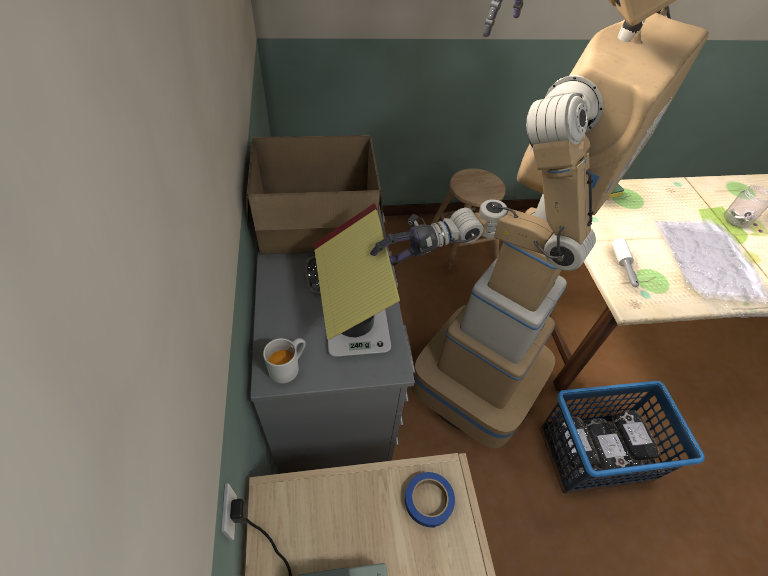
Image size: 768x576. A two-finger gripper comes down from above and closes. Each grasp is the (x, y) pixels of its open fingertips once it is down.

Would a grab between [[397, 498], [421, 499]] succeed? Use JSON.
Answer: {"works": true}

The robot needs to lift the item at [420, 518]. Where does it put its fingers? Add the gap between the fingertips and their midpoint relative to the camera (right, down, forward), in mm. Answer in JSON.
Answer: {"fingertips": [[434, 533], [435, 509]], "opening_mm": 50, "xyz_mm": [114, 520, 1031]}

